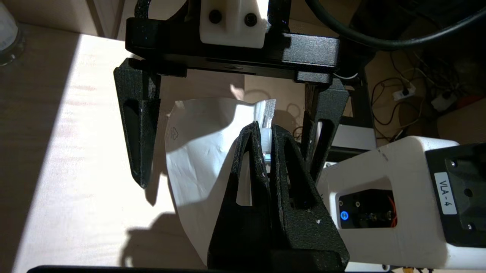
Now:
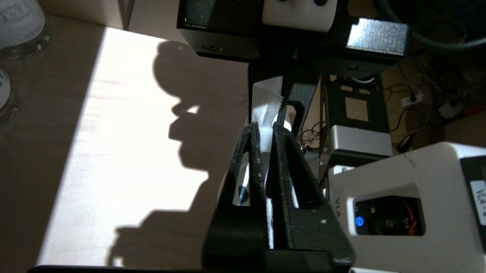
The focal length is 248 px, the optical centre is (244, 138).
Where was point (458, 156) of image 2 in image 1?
[423, 149]
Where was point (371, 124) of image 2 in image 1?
[355, 120]
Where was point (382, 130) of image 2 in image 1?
[366, 125]
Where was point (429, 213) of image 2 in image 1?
[400, 205]
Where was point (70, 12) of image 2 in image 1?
[43, 20]
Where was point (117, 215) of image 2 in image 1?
[93, 216]
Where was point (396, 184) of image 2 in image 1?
[372, 178]
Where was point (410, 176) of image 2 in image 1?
[384, 170]
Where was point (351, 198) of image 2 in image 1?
[333, 193]
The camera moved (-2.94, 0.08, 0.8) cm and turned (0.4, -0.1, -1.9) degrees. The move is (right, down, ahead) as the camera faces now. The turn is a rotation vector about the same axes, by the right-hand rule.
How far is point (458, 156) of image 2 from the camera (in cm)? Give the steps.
Same point in image 1: (423, 149)
Lens distortion: small
Without the rotation = (423, 149) rotated by (-0.4, 0.1, 1.9) degrees = (423, 157)
Disparity in x = 423 - 458 = -35 px
Pixels from centre = 423 - 244 = 179 px
Depth = (focal length * move right - pixels from centre * move ahead) / disparity = (248 * (-2.94) - 179 * 0.8) / (-35) = (-729.12 - 143.2) / (-35) = -872.32 / (-35) = 24.9 cm
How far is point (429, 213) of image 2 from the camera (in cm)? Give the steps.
Same point in image 1: (400, 205)
Lens distortion: small
Without the rotation = (400, 205) rotated by (-0.4, 0.1, 1.9) degrees = (399, 212)
Disparity in x = 399 - 429 = -30 px
Pixels from centre = 399 - 244 = 155 px
Depth = (focal length * move right - pixels from centre * move ahead) / disparity = (248 * (-2.94) - 155 * 0.8) / (-30) = (-729.12 - 124) / (-30) = -853.12 / (-30) = 28.4 cm
